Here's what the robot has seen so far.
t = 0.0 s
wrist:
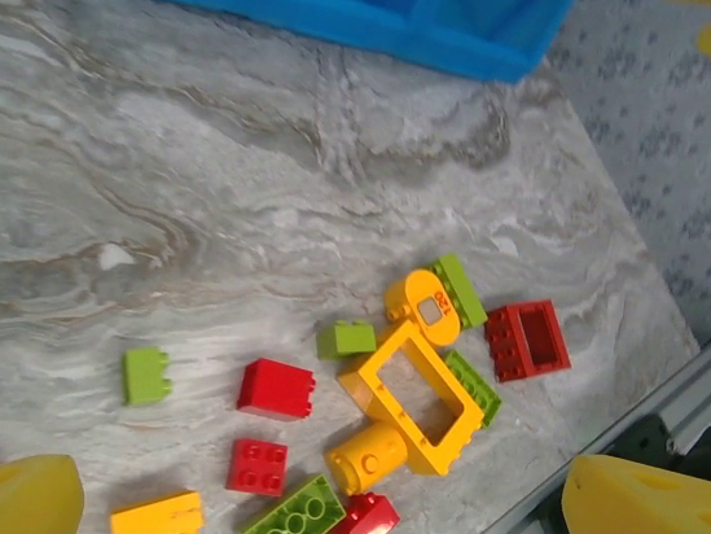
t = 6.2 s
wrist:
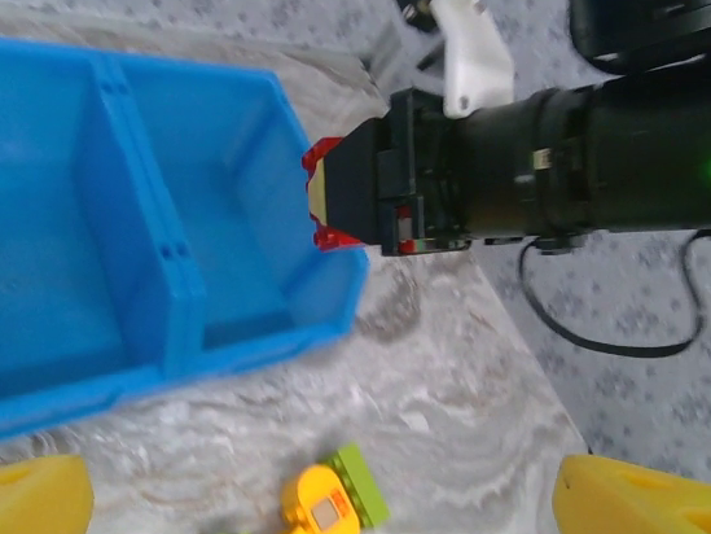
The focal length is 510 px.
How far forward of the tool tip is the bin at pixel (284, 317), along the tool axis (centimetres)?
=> The axial distance from the jaws to the bin at pixel (284, 317) is 34.3 cm.
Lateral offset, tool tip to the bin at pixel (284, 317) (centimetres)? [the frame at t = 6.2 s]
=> I need to move sideways to line up with the bin at pixel (284, 317), and the move is 3.3 cm left.
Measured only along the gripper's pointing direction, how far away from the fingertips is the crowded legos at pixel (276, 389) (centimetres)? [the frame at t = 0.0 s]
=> Depth-wise, along the approach, the crowded legos at pixel (276, 389) lies in front of the fingers by 19.8 cm.
